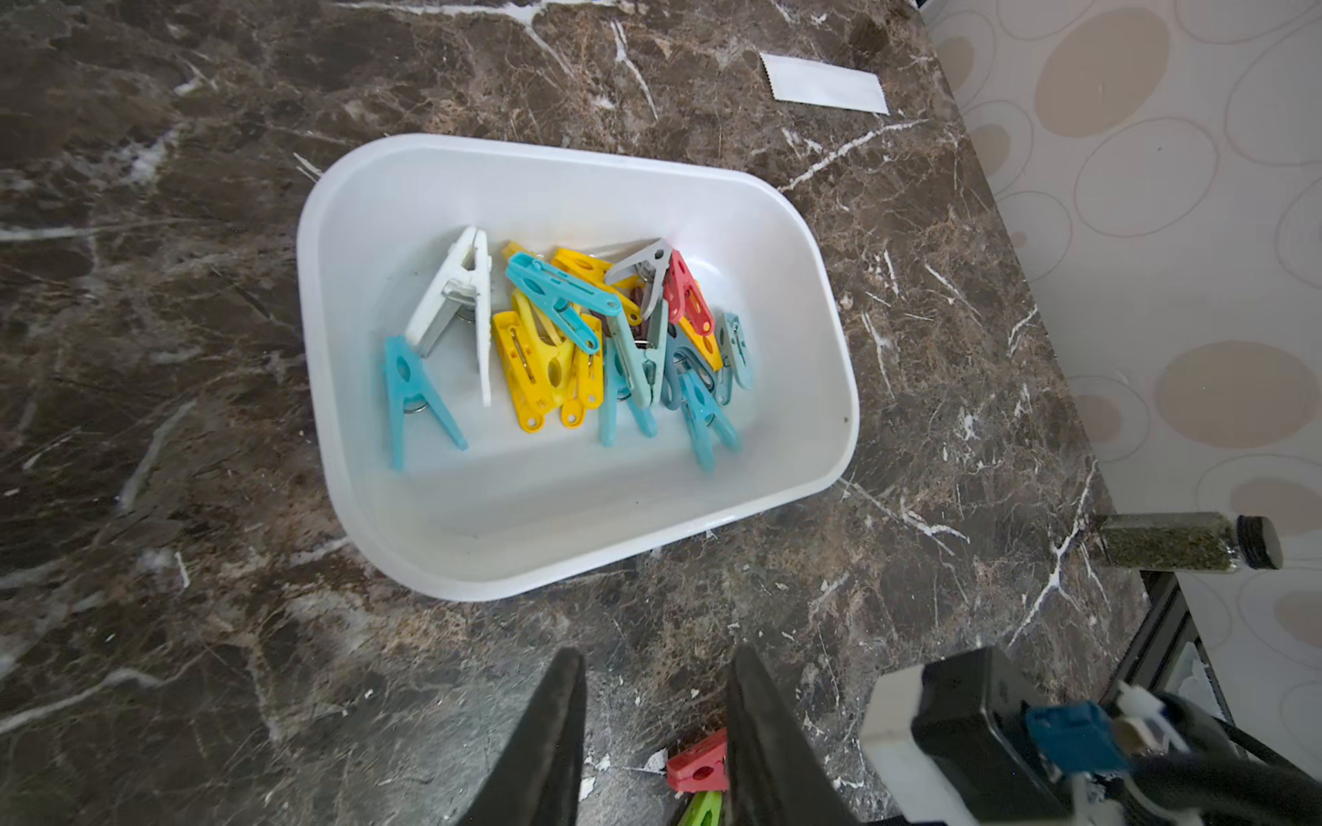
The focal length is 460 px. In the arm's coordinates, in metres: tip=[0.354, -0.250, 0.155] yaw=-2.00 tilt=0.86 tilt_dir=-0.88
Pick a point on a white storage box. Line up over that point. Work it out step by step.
White storage box: pixel (498, 517)
Where the gripper would land: (520, 609)
Offset right in the image ~ -0.014 m
Offset up in the image ~ 0.039 m
Image right, in the arm's axes = (cos(yaw), sin(yaw)) = (cos(-2.00), sin(-2.00)) = (-0.416, -0.909)
Image up, in the arm's axes = (-sin(yaw), cos(yaw)) = (0.909, -0.416)
Move = offset right * image right + offset up * image up = -0.014 * (-0.416, -0.909) + 0.039 * (0.909, -0.416) = (0.041, -0.003) m
Target = tip + move = (0.354, -0.250) + (0.041, -0.003) = (0.395, -0.253) m
Length of the move = sqrt(0.041**2 + (-0.003)**2) = 0.041 m
Lined up to begin with (within 0.02 m)? 0.041 >= 0.02, so no
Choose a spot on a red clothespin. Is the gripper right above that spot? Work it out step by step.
Red clothespin: pixel (695, 769)
Where the gripper would land: (520, 609)
Offset right in the image ~ 0.091 m
Offset up in the image ~ -0.075 m
Image right, in the arm's axes = (cos(yaw), sin(yaw)) = (cos(-2.00), sin(-2.00)) = (-0.416, -0.909)
Image up, in the arm's axes = (-sin(yaw), cos(yaw)) = (0.909, -0.416)
Move = offset right * image right + offset up * image up = 0.091 * (-0.416, -0.909) + (-0.075) * (0.909, -0.416) = (-0.106, -0.052) m
Target = tip + move = (0.354, -0.250) + (-0.106, -0.052) = (0.248, -0.302) m
Length of the move = sqrt((-0.106)**2 + (-0.052)**2) = 0.118 m
Lined up (within 0.02 m)? 0.118 >= 0.02, so no
